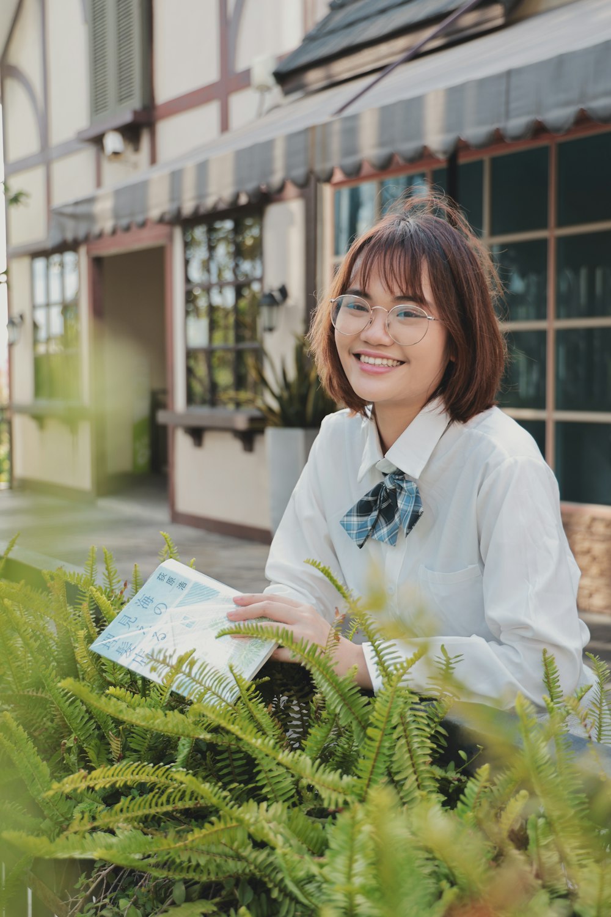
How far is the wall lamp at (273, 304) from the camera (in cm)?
653.1
